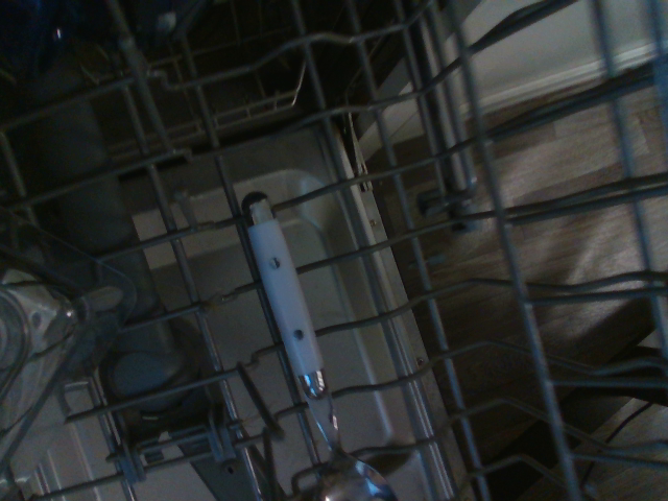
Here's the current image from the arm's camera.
(1) What's the camera's distance to pixel (578,238), in cm? Just the number.
Solution: 99.9
(2) What's the range from the camera to pixel (563,249), in cm? Just the number.
Solution: 99.3
(3) Any dishwasher in view? Reply YES or NO.
Solution: YES.
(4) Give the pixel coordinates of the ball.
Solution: Not in view.
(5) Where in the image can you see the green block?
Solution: No green block in view.
